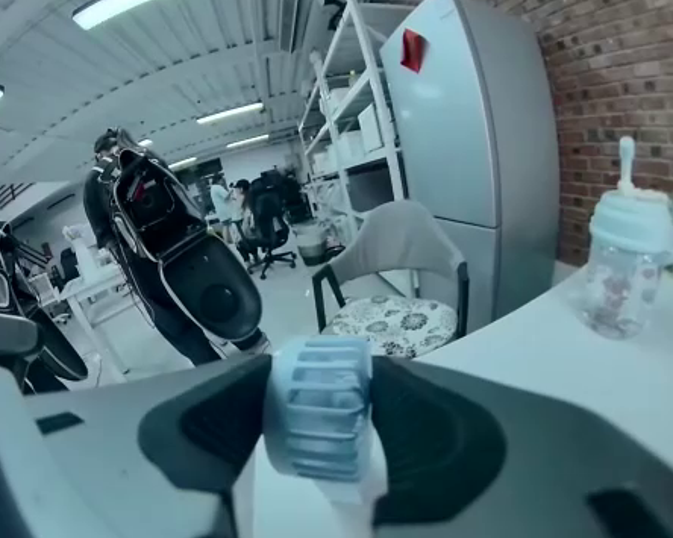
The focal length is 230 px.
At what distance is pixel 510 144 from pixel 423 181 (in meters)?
0.407

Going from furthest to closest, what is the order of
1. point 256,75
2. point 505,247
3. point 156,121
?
point 156,121, point 256,75, point 505,247

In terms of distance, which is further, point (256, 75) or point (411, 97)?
point (256, 75)

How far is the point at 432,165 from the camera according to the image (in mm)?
877

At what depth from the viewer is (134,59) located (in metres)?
1.367

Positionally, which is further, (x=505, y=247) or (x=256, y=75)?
(x=256, y=75)

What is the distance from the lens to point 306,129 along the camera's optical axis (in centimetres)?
319.1

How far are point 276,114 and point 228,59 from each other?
5.597 feet

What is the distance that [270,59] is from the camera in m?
2.412

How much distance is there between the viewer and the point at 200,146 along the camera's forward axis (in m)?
3.455

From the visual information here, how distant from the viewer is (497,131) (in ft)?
1.915

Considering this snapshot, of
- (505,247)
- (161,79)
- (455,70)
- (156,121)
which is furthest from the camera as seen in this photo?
(156,121)

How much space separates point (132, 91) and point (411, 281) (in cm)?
390.7

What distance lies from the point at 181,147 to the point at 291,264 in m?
3.234

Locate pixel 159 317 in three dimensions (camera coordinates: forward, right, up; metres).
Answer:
(0.918, -0.828, -0.254)

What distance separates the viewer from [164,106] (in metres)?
2.599

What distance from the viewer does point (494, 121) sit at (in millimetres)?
571

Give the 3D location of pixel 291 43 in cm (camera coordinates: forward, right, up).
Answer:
(181.7, -46.1, 250.7)

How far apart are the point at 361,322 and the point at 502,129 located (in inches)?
31.94

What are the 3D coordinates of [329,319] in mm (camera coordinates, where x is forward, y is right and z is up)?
(1675, -48, -366)

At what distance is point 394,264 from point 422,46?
2.878 ft

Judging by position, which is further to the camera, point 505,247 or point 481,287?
point 481,287

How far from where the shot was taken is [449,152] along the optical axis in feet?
2.484
